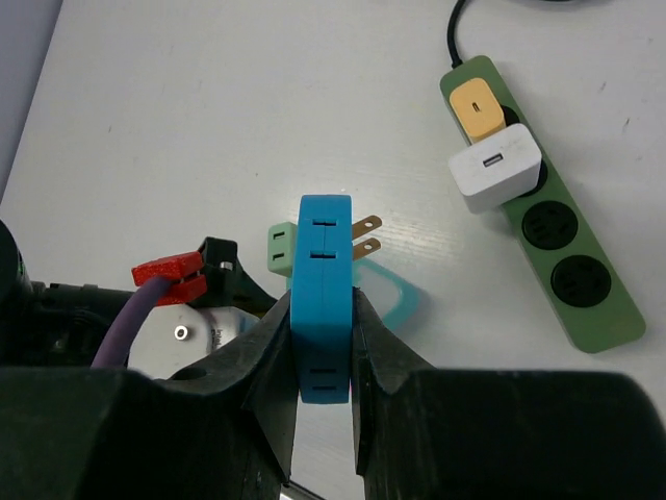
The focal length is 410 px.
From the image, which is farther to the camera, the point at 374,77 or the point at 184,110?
the point at 184,110

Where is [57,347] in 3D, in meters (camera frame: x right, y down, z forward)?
(-0.137, 0.048, 0.195)

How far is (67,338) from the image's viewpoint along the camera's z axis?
0.197 m

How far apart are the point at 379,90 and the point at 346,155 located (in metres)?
0.073

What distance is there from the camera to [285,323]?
0.110 metres

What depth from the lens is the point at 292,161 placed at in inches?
17.17

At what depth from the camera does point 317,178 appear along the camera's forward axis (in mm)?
420

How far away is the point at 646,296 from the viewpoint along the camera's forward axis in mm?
291

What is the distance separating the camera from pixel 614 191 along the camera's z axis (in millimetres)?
309

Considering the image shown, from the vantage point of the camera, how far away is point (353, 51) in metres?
0.425

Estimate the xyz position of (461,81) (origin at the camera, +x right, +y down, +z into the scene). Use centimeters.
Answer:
(10.0, -13.8, 33.8)

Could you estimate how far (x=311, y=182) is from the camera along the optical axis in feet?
1.387

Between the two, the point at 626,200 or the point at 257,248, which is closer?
the point at 626,200

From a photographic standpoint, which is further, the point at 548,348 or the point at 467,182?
the point at 548,348

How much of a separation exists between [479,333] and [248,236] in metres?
0.255

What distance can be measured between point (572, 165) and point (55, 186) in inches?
26.85

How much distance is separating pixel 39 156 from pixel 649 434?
0.810 meters
